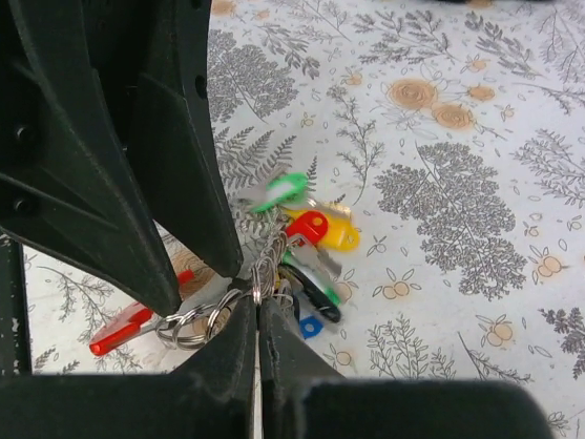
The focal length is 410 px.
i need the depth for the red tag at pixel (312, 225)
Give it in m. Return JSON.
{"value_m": 0.270}
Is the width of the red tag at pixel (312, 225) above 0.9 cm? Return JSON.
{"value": true}
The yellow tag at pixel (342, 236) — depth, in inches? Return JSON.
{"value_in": 10.6}
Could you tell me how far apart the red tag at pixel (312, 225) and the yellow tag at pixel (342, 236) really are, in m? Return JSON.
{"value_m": 0.021}
